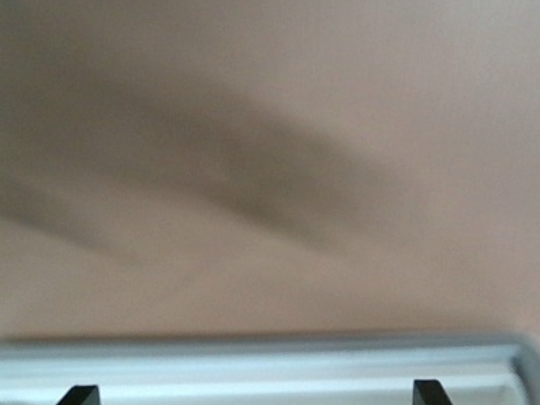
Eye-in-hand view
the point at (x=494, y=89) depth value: 18.2 cm
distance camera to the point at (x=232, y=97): 18.8 cm
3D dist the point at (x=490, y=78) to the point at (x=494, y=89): 0.5 cm
